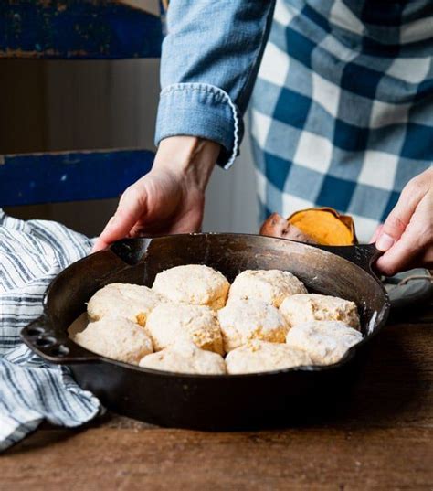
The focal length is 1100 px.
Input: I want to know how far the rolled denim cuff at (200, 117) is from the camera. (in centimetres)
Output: Its depth is about 119.5 cm.
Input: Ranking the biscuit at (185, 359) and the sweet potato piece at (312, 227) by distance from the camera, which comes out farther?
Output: That's the sweet potato piece.
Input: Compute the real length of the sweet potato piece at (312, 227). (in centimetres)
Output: Looks like 9.8 cm.
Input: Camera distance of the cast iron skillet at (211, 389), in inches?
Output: The depth is 32.5 in.
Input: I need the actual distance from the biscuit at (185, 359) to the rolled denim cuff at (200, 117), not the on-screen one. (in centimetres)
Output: My estimate is 38.7 cm.
